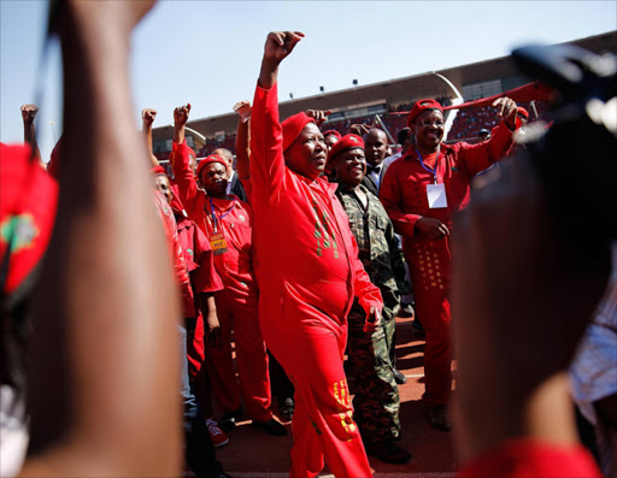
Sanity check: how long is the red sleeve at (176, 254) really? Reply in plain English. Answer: The actual length of the red sleeve at (176, 254) is close to 60 centimeters.
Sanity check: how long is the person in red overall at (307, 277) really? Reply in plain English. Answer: The actual length of the person in red overall at (307, 277) is close to 187 centimeters.
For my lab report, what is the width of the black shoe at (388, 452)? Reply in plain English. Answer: The black shoe at (388, 452) is approximately 11 centimeters in width.
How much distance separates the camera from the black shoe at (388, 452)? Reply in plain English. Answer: From the viewpoint of this photo, the black shoe at (388, 452) is 378 centimeters away.
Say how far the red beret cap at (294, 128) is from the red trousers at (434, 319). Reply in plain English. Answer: Measured point to point, the red beret cap at (294, 128) and the red trousers at (434, 319) are 129 centimeters apart.
